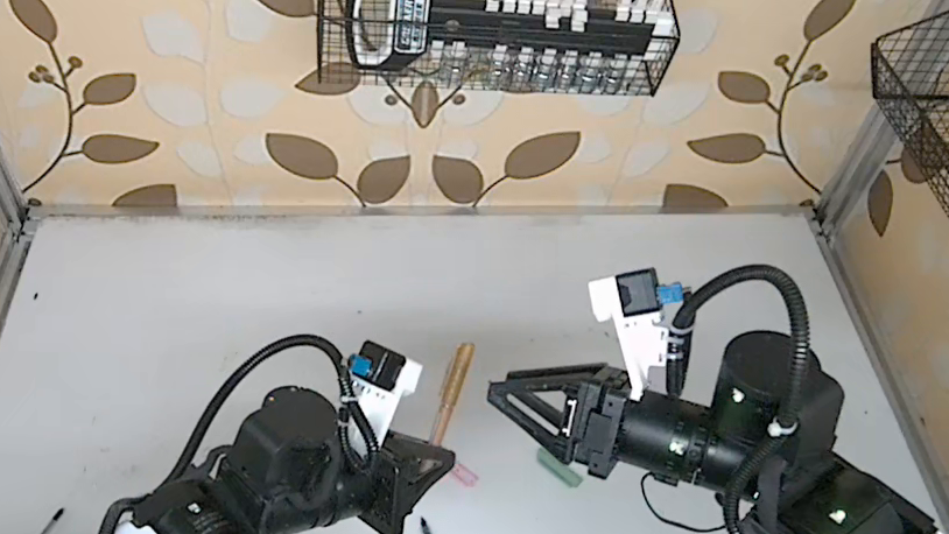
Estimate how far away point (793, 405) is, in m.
0.50
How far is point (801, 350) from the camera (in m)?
0.49
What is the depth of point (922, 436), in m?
1.05
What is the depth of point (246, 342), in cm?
72.9
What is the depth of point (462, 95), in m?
1.12
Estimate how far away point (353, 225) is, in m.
1.22
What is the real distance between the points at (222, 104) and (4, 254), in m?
0.41
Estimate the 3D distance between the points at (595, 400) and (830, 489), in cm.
15.8
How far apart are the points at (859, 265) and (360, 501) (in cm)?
90.3
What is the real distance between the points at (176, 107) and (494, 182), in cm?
45.2
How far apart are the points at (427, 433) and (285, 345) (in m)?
0.15
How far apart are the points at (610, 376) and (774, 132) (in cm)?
70.4
